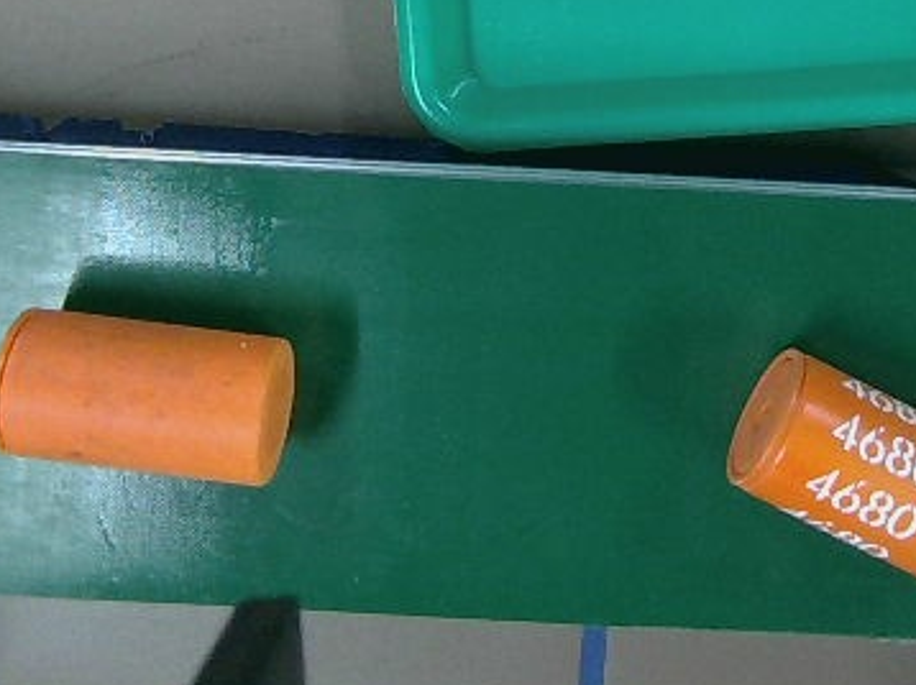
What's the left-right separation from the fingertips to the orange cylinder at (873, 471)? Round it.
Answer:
3 in to the right
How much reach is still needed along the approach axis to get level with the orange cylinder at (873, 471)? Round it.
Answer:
8 in
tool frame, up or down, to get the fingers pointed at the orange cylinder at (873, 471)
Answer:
down
